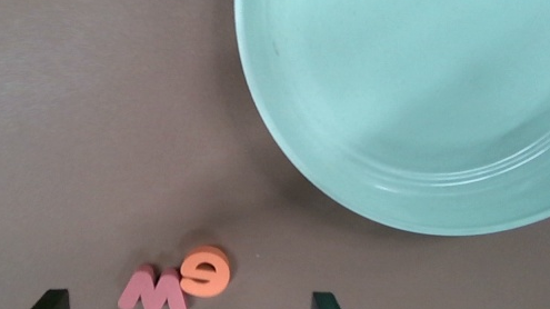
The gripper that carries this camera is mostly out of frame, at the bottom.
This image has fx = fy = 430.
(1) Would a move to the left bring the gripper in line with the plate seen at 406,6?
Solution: No
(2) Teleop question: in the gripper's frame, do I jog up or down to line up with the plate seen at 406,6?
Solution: Up
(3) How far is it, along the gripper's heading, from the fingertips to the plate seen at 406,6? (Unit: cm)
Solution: 3.9 cm
